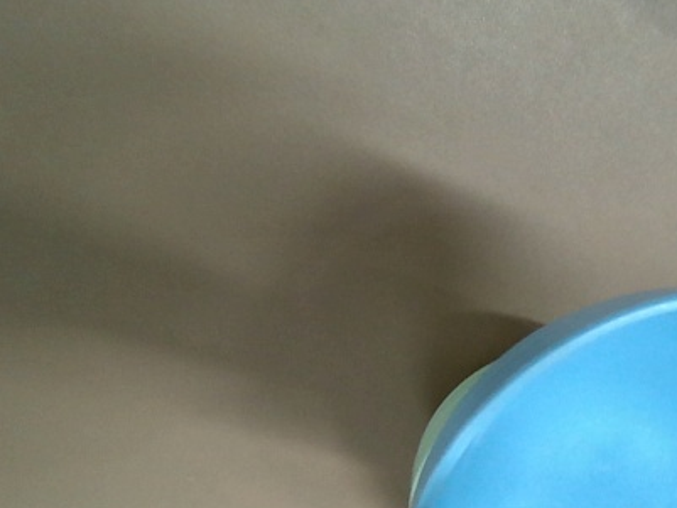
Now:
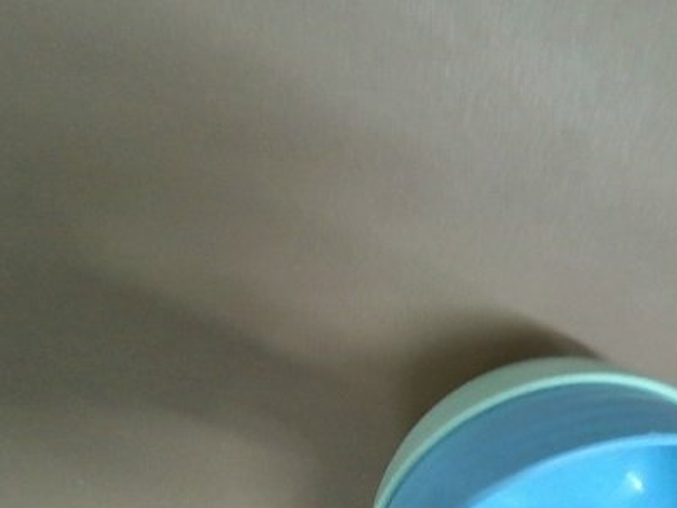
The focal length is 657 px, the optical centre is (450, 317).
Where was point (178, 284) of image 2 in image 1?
[246, 327]
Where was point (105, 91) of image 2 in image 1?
[178, 198]
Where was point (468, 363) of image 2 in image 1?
[469, 356]
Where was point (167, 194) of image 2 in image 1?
[232, 265]
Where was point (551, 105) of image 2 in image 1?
[511, 160]
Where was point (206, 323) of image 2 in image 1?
[270, 352]
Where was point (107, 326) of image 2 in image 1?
[197, 364]
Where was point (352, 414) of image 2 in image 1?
[386, 404]
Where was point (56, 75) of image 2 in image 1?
[141, 191]
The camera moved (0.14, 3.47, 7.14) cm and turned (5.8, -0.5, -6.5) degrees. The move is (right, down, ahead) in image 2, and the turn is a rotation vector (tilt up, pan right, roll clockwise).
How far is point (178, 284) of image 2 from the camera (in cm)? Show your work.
Same point in image 1: (246, 327)
Lens distortion: small
Without the rotation = (246, 327) rotated by (-5.8, 0.5, 6.5) degrees = (248, 371)
Disparity in y = 371 − 284 = 87 px
Pixels from centre = 371 − 317 = 54 px
Depth = (focal length × move down − pixels from centre × move ahead) / disparity = (657 × 3.47 − 54 × 7.14) / 87 = (2279.79 − 385.56) / 87 = 1894.23 / 87 = 21.8 cm
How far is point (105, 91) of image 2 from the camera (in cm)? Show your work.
Same point in image 1: (178, 198)
Lens distortion: small
Without the rotation = (178, 198) rotated by (-5.8, 0.5, 6.5) degrees = (200, 237)
Disparity in y = 237 − 91 = 146 px
Pixels from centre = 237 − 317 = -80 px
Depth = (focal length × move down − pixels from centre × move ahead) / disparity = (657 × 3.47 − (-80) × 7.14) / 146 = (2279.79 − (-571.2)) / 146 = 2850.99 / 146 = 19.5 cm
